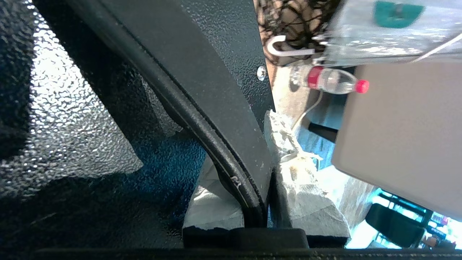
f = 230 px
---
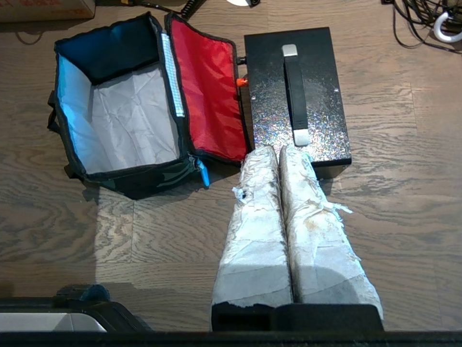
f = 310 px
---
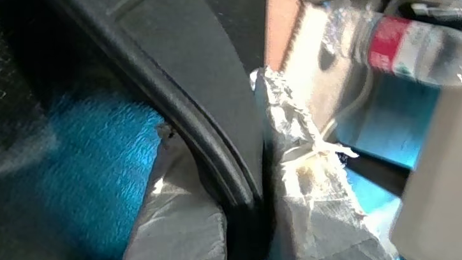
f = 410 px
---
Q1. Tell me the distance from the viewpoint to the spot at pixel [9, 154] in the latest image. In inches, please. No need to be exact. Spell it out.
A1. Nine inches

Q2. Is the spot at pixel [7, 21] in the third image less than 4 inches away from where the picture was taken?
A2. Nope

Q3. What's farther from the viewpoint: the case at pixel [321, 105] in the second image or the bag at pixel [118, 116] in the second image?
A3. The bag

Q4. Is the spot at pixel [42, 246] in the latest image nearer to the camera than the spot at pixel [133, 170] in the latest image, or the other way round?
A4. The spot at pixel [42, 246] in the latest image

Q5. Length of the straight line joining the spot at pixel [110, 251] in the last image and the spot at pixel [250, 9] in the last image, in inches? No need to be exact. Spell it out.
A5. Ten inches

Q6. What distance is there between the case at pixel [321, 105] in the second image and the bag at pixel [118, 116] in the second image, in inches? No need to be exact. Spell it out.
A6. Eighteen inches

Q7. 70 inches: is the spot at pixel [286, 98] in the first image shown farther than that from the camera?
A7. Nope

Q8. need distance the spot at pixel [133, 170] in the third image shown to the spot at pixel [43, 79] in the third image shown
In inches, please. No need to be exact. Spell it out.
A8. Four inches

